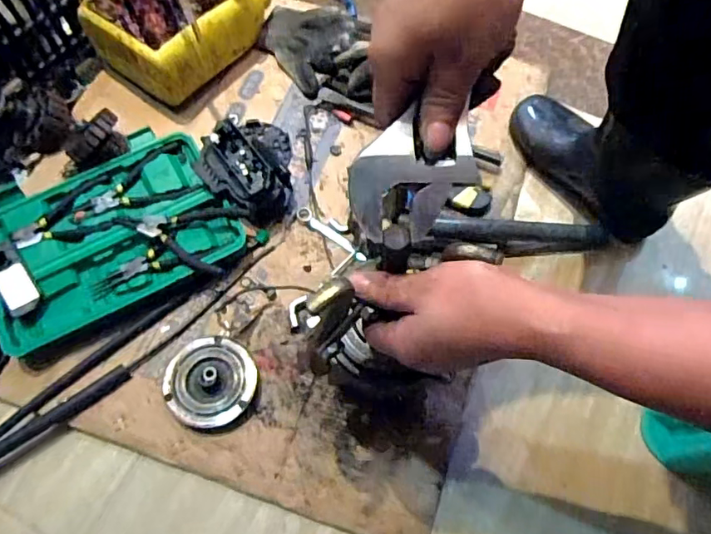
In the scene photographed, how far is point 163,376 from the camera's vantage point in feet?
2.033

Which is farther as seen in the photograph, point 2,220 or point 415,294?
point 2,220

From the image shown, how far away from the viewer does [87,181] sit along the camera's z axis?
70.4cm

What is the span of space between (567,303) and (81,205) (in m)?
0.631

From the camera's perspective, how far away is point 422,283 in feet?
1.056

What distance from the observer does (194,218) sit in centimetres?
66.4

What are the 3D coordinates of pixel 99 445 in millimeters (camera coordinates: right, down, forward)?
(-295, 206, 608)

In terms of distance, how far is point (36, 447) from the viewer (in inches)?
23.63

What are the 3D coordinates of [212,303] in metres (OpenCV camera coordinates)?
(-0.177, 0.045, 0.656)

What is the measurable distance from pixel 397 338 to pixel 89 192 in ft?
1.788

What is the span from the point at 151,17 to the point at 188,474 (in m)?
0.587

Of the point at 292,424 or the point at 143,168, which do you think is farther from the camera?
the point at 143,168

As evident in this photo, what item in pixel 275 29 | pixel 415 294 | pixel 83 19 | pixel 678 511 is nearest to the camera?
pixel 415 294

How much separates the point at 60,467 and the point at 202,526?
0.592ft

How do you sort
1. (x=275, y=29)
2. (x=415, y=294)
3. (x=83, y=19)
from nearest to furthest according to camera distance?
(x=415, y=294)
(x=83, y=19)
(x=275, y=29)

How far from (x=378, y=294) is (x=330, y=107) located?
0.493 m

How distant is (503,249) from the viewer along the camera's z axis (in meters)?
0.672

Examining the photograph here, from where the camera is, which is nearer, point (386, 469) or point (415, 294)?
point (415, 294)

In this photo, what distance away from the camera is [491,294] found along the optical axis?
303 millimetres

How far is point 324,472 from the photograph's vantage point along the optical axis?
57.8 cm

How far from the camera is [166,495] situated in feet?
1.922

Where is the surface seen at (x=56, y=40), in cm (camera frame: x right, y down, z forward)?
(-45.0, -34.1, 80.8)

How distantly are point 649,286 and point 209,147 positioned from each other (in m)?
0.579
